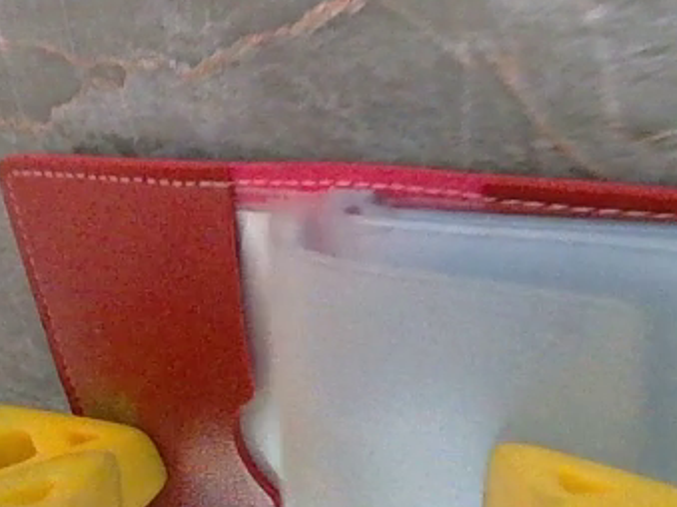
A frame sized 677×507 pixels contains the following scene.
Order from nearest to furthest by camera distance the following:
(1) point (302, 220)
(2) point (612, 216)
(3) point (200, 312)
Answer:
(2) point (612, 216), (1) point (302, 220), (3) point (200, 312)

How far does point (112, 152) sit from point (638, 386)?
100mm

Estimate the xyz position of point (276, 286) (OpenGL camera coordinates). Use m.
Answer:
(-0.010, -0.005, -0.131)

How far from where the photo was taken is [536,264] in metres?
0.101

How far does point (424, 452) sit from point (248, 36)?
69mm

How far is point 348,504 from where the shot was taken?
134 millimetres

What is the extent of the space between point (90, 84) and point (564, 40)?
89 millimetres

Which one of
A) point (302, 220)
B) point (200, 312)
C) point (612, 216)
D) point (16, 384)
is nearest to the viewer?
point (612, 216)

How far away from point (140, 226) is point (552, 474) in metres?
0.090

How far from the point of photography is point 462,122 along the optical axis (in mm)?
105

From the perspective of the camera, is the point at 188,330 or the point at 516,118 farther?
the point at 188,330

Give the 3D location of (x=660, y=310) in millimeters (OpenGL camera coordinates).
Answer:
(38, -7, -95)

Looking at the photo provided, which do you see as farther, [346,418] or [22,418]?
[22,418]

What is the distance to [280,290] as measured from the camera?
131 mm

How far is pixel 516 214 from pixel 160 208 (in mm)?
67

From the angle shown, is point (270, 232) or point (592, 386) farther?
point (270, 232)

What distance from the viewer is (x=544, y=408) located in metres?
0.108

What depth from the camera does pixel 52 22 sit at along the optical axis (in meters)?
0.144

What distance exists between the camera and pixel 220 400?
152mm

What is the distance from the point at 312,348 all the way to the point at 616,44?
0.214 feet

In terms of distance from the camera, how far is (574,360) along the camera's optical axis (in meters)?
0.103

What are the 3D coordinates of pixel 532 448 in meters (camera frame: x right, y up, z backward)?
(0.021, -0.022, -0.090)

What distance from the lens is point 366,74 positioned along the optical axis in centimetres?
11.1
